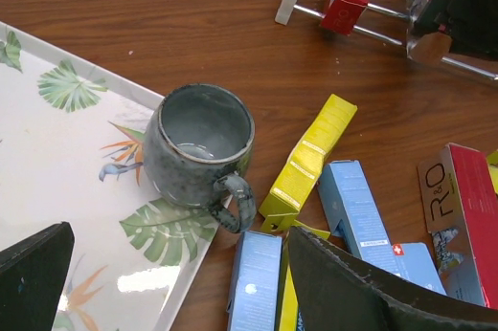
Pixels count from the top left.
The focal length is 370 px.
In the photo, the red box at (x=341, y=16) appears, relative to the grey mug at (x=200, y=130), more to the right.
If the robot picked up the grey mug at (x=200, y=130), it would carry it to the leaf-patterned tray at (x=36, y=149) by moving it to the left in the frame.
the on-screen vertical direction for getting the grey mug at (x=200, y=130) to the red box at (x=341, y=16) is up
